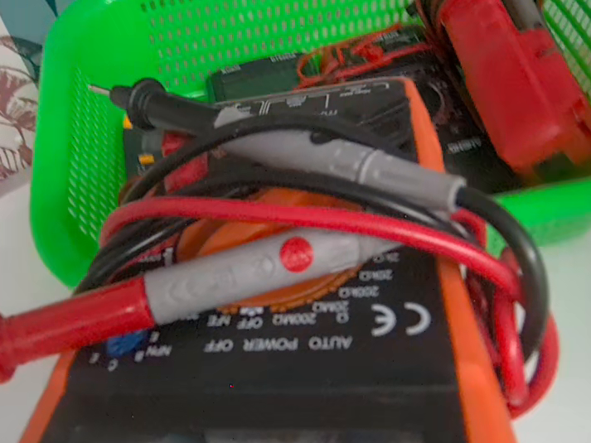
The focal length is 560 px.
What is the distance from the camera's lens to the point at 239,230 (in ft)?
0.36

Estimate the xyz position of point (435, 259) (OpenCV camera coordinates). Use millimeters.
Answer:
(25, 7, 106)

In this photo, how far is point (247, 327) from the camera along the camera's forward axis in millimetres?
100

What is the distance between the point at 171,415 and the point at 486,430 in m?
0.05

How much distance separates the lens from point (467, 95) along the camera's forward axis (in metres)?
0.40

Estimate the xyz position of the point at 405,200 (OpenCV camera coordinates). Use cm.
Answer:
(2.0, -0.3, 10.7)

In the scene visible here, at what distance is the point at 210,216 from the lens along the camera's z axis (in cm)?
10.7

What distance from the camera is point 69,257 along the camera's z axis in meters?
0.28

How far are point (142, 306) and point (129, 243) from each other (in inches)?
0.82

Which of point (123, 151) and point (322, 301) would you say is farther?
point (123, 151)

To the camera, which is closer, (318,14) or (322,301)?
(322,301)

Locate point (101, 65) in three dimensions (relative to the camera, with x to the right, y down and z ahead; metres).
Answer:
(-0.147, -0.109, 0.408)

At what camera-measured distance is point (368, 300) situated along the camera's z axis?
0.332ft

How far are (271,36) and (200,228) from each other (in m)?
0.37

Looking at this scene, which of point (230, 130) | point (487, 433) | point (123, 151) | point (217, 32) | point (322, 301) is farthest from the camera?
point (217, 32)

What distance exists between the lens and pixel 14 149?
1.544 ft

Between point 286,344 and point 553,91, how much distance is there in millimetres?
297

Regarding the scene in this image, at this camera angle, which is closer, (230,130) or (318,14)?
(230,130)

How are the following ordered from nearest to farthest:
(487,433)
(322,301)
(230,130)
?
(487,433) < (322,301) < (230,130)

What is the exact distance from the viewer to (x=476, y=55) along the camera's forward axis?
1.227ft

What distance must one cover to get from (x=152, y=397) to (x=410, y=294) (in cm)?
4.8

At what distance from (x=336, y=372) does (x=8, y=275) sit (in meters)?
0.37

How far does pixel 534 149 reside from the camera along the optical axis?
0.34 m
